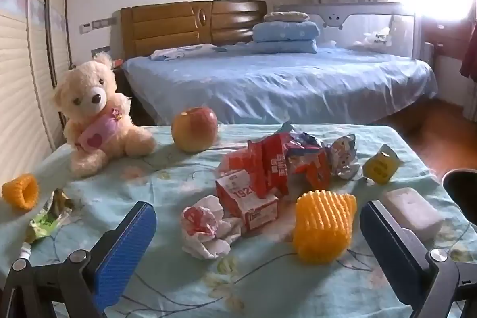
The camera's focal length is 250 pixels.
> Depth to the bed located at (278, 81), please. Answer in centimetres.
about 77.7cm
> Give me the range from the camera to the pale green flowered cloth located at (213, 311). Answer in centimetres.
about 18.2cm
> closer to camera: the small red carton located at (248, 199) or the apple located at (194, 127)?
the small red carton
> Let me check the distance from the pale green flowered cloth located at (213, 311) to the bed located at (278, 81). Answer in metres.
about 0.686m
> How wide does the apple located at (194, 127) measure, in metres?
about 0.092m
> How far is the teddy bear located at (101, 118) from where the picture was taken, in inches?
about 15.3in
